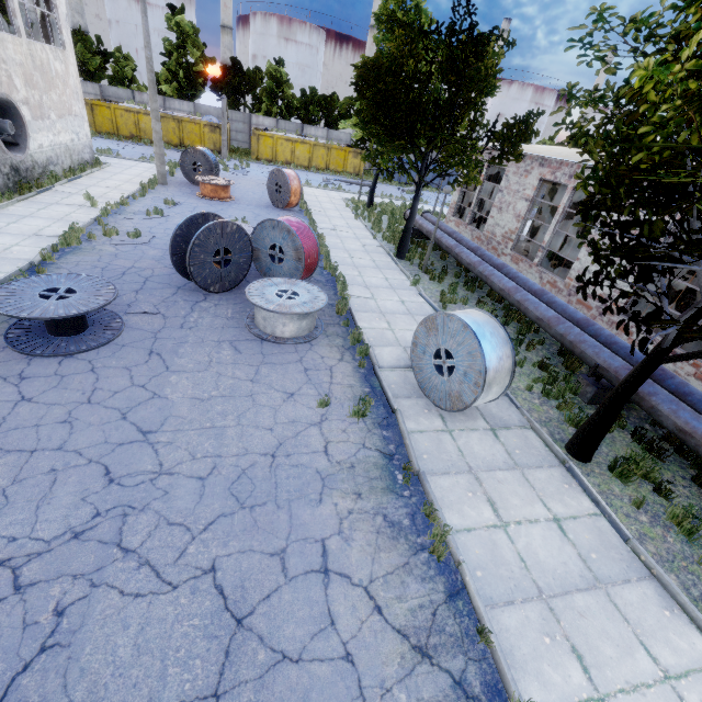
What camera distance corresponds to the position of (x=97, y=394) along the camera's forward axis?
6.32 metres

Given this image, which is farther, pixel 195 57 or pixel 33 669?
pixel 195 57

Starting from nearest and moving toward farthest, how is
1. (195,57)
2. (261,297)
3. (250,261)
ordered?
1. (261,297)
2. (250,261)
3. (195,57)

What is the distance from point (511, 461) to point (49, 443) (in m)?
7.80

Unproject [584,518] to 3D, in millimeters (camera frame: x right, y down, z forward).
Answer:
(3909, 2805, 5887)

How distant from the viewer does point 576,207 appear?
16531mm

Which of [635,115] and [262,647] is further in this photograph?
[635,115]

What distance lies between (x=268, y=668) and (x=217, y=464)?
273cm

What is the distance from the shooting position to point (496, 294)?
14.4 meters

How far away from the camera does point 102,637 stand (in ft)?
11.9

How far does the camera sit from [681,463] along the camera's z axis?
24.6ft

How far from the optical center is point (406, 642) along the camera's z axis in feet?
13.2

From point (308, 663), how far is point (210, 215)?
1004cm

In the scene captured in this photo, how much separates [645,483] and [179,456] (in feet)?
28.1

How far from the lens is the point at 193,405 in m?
6.50

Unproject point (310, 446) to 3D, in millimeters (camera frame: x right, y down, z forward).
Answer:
(-702, 1682, 6152)

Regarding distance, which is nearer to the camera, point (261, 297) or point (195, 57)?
point (261, 297)

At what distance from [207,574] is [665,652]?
578 centimetres

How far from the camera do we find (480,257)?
1475 cm

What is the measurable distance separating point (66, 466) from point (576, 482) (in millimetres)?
8479

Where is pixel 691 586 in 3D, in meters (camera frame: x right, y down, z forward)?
(5.04, 3.49, 5.20)

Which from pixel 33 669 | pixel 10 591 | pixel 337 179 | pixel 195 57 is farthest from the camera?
pixel 195 57

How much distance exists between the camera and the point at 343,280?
12.0 m
